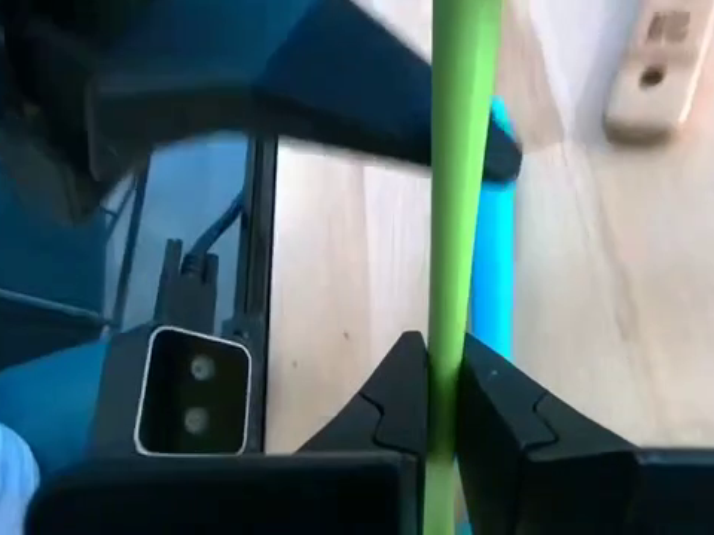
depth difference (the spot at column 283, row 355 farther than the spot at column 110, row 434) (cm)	4.5
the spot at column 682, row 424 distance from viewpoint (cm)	11.6
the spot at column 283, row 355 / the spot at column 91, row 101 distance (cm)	12.6
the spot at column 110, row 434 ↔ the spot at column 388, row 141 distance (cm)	12.8
